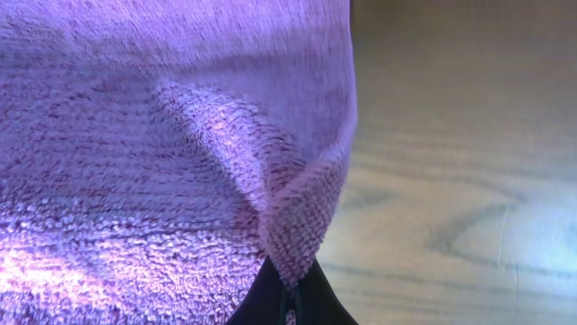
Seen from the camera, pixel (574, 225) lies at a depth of 18.9 centimeters.
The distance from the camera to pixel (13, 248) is 16.4 centimeters.
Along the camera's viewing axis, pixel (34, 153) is 16.9 centimeters out.
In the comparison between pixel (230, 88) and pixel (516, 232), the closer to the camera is pixel (230, 88).
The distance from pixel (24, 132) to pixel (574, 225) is 34.5 centimeters.
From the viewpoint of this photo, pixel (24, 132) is 16.9 centimeters away.
